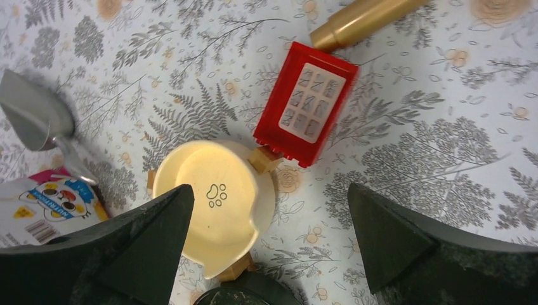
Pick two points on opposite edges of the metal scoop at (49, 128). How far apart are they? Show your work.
True size ≈ 7.4 cm
Edges: (36, 150), (65, 104)
Size in the image = √((65 - 36)² + (150 - 104)²) = 54 px
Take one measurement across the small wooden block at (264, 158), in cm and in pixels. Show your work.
True size ≈ 2.2 cm
Edges: (255, 168), (272, 151)
Size in the image = √((272 - 255)² + (168 - 151)²) = 24 px
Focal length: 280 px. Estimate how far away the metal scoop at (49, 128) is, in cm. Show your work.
Distance from the camera = focal length × true size / size in the image = 280 × 7.4 / 54 = 38.4 cm
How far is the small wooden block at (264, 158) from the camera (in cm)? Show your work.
Distance from the camera = focal length × true size / size in the image = 280 × 2.2 / 24 = 25.7 cm
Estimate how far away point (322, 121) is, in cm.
27.5
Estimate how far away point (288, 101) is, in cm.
28.6
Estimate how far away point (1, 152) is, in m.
0.468
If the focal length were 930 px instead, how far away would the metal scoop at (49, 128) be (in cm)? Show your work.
Distance from the camera = focal length × true size / size in the image = 930 × 7.4 / 54 = 127.4 cm
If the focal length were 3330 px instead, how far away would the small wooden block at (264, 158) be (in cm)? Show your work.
Distance from the camera = focal length × true size / size in the image = 3330 × 2.2 / 24 = 305.3 cm
